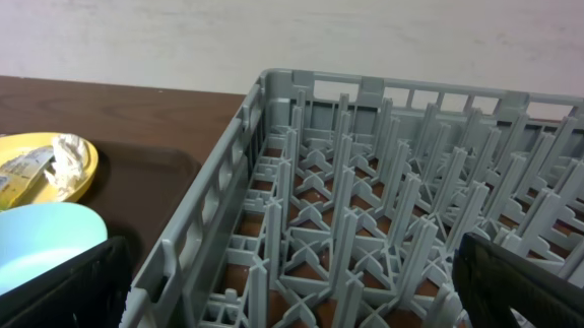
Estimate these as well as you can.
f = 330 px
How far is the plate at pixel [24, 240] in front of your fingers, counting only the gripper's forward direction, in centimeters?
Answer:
around 13.4 cm
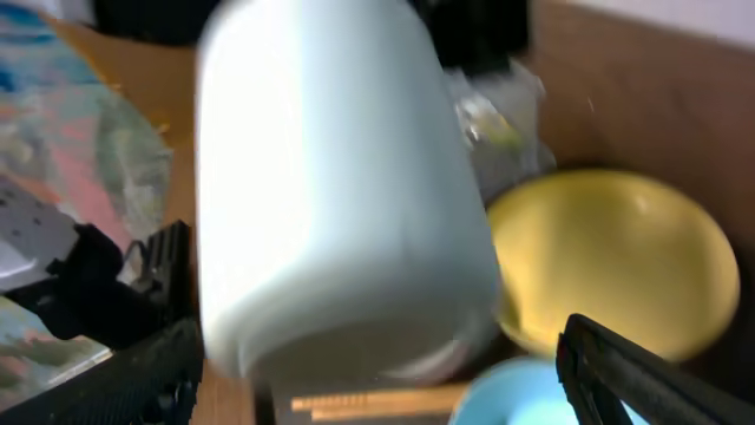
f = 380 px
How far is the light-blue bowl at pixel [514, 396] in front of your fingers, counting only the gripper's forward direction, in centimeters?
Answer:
around 10.6 cm
